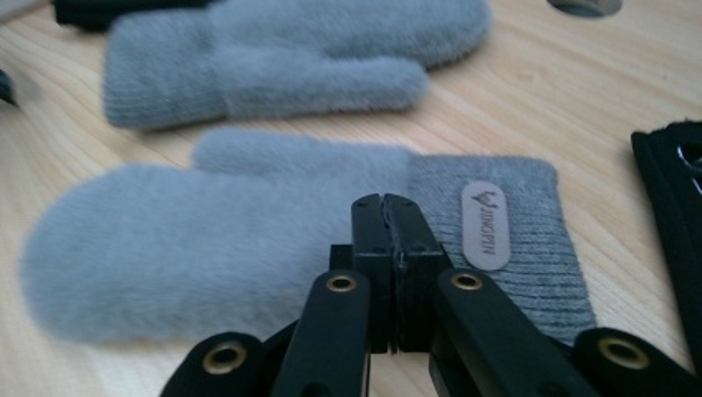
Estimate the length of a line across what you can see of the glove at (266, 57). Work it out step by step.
Physical span ≈ 21.2 cm
Opposite edges: (105, 70), (480, 42)
Span in pixels = √((480 - 105)² + (70 - 42)²) = 376 px
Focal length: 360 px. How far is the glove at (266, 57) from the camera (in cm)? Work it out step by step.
Depth = focal length · physical span / span in pixels = 360 · 21.2 / 376 = 20.3 cm
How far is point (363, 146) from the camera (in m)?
0.167
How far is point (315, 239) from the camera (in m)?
0.118
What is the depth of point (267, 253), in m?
0.117
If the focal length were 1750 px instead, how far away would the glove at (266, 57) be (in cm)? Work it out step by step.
Depth = focal length · physical span / span in pixels = 1750 · 21.2 / 376 = 98.7 cm
